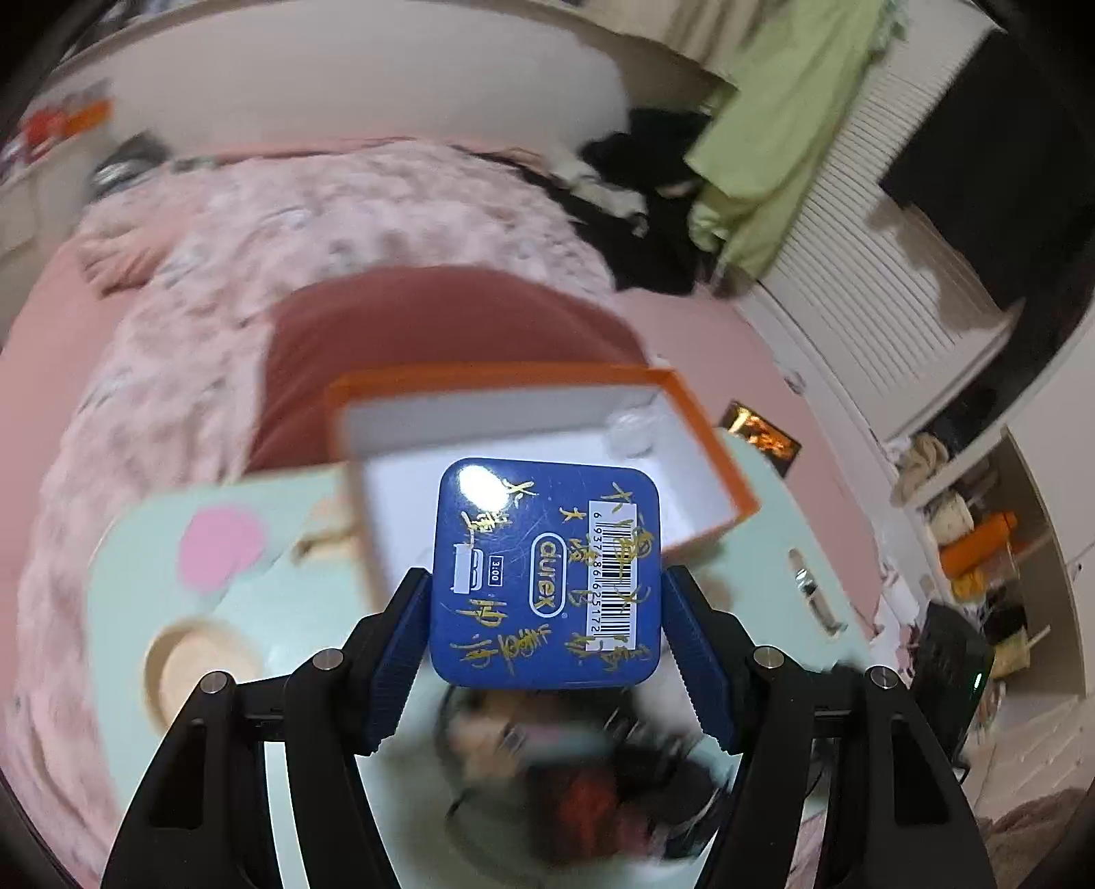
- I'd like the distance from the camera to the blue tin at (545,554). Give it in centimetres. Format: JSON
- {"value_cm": 9.4}
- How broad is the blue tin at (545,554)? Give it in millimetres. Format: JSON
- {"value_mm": 53}
